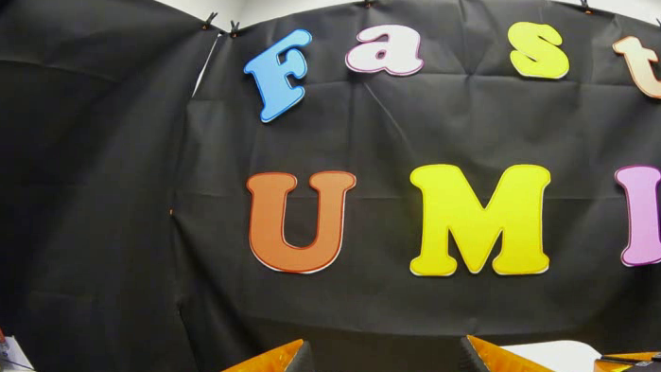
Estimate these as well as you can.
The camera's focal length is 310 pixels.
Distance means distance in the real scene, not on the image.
Estimate the distance that separates the spot at (180, 77) and the spot at (220, 18). It comes to 33.9 centimetres.
Is the distance from the camera to the spot at (220, 18) greater than the distance to the spot at (377, 147)? Write 1 for yes and 0 for no. 1
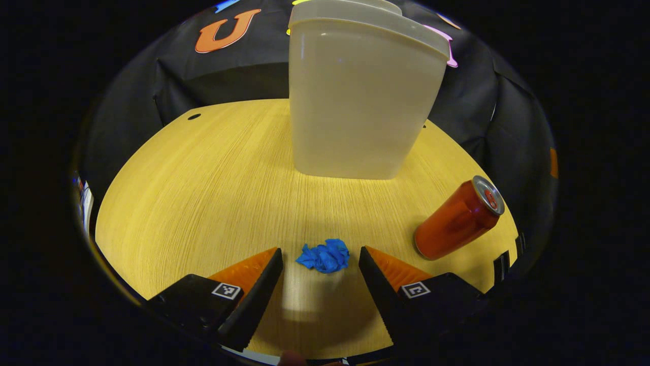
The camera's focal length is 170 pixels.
Estimate the distance that separates the bin at (358, 97) and the spot at (210, 177). It comes to 23.7 centimetres.
Is the distance from the camera to the spot at (384, 183) greater than the distance to the red pop can at (459, 218)? Write 1 for yes and 0 for no. 1
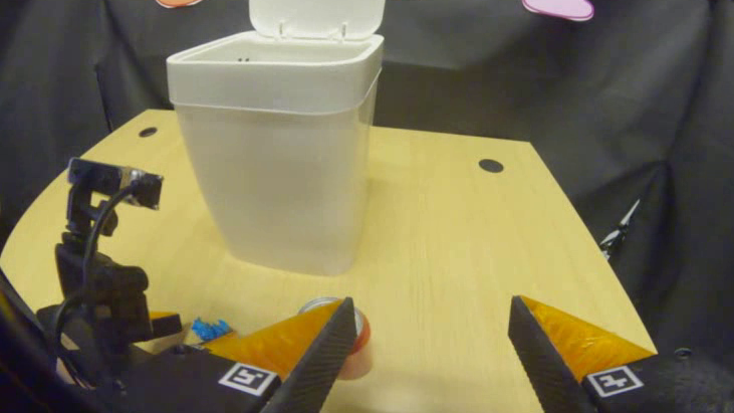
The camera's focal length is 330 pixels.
Estimate the distance that separates the spot at (378, 179) and the white bin at (280, 154). It comes to 32.3 centimetres.
Is the distance from the camera to the white bin at (280, 154) greater than the distance to the wooden desktop at (454, 264)? Write 1 for yes and 0 for no. 0
